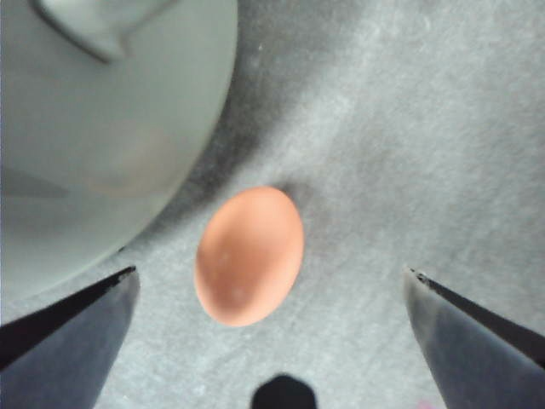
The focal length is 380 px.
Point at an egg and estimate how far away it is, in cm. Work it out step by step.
Location: (249, 256)
Edges: (217, 320), (281, 191)
Span in the image = √((281 - 217)² + (320 - 191)²) = 144 px
Physical span ≈ 5.9 cm
Distance from the camera = focal length × physical span / span in the image = 380 × 5.9 / 144 = 15.6 cm
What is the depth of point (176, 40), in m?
0.115
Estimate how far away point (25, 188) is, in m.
0.102
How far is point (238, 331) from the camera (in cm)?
18.1
